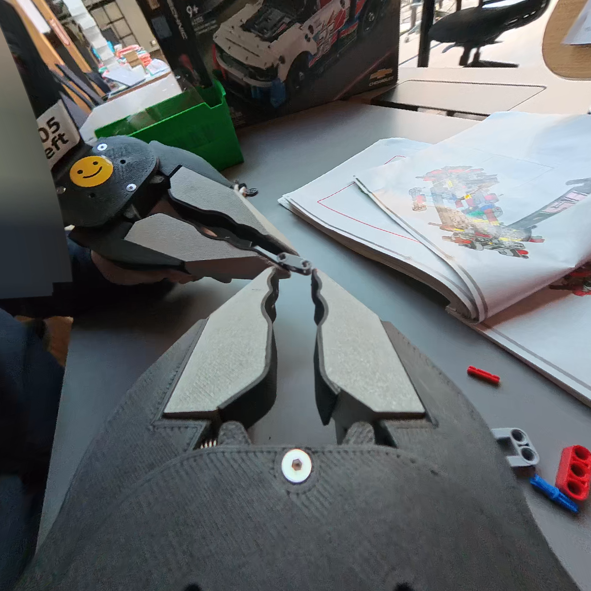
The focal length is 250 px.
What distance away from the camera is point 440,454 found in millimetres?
56

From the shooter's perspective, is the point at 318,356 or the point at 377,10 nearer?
the point at 318,356

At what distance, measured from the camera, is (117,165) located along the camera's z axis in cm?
16.2

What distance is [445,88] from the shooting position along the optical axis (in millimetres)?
436

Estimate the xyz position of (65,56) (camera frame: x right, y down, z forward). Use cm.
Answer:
(-324.7, -337.8, 350.4)

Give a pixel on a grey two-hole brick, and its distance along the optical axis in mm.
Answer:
(519, 445), 122 mm

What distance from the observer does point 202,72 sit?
519 mm

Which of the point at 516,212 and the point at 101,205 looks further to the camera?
the point at 516,212

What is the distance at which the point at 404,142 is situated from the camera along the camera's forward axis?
1.102 ft

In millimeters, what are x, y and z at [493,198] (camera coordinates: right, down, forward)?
(169, -83, 212)

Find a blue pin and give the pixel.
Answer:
(554, 493)

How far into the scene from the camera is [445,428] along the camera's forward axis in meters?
0.060

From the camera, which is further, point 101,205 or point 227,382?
point 101,205

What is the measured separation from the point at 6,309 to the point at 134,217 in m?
0.268

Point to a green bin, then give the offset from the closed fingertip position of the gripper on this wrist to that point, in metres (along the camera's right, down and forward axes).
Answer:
(179, 127), offset (-0.184, -0.253, 0.243)

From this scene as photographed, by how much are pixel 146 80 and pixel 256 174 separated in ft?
9.693

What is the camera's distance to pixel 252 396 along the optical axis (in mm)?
68

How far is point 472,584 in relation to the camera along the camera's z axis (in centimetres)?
3.7

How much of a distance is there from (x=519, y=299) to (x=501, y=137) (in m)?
0.213

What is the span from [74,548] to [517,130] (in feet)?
1.338

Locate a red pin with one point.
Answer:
[483,375]

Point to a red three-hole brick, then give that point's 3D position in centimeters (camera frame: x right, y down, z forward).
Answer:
(576,473), at (13.0, 8.2, 11.5)
